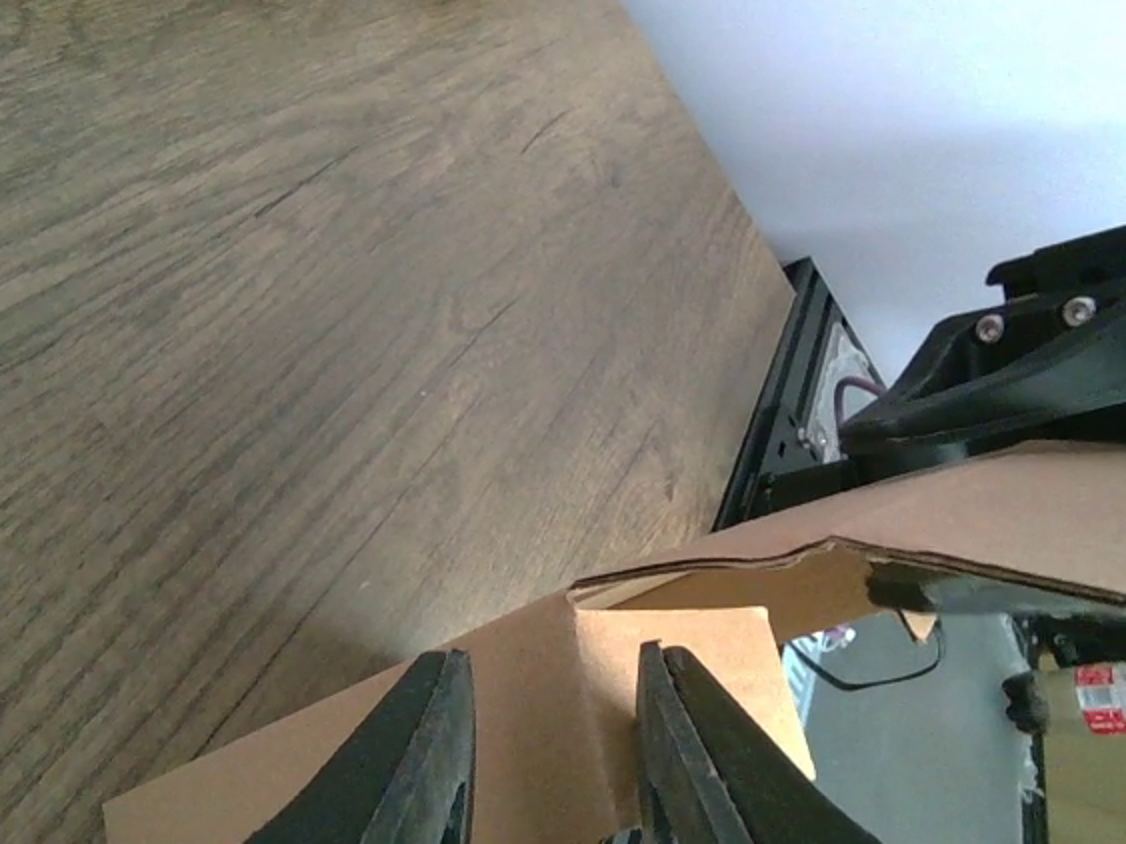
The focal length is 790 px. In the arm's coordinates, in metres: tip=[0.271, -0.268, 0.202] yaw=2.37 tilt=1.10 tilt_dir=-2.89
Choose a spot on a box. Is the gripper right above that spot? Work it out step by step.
Box: pixel (1059, 525)
Spot straight below the gripper: (72, 739)
Offset right in the image ≈ 0.069 m
Offset up in the image ≈ 0.025 m
Image right, in the arm's axes = (cos(yaw), sin(yaw)) = (cos(2.37), sin(2.37)) = (-0.717, 0.697)
Image up, in the arm's axes = (-sin(yaw), cos(yaw)) = (-0.697, -0.717)
Move = offset right × image right + offset up × image up = 0.069 × (-0.717, 0.697) + 0.025 × (-0.697, -0.717) = (-0.067, 0.030) m
Goal = tip + move = (0.271, -0.268) + (-0.067, 0.030) = (0.204, -0.238) m
Distance to move = √((-0.067)² + 0.030²) = 0.073 m
Lined up (within 0.02 m)? 0.073 ≥ 0.02, so no
